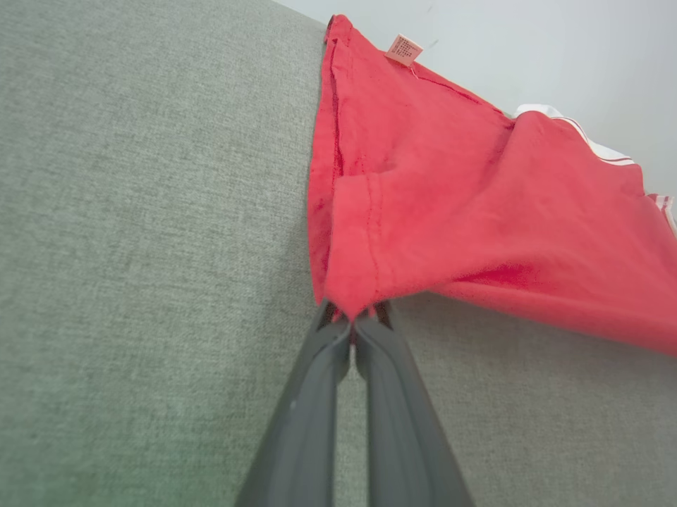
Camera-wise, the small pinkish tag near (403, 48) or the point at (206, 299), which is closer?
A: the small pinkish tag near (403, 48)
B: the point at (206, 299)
B
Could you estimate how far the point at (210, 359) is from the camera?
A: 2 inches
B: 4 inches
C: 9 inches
B
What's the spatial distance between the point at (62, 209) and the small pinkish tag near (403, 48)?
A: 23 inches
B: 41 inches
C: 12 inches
C
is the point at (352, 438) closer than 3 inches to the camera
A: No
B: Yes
A
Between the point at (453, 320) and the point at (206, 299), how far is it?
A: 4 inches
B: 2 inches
A
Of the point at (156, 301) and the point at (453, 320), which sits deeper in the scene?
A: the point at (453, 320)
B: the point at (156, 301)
A
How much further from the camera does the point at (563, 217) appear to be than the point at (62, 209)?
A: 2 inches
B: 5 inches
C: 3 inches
B
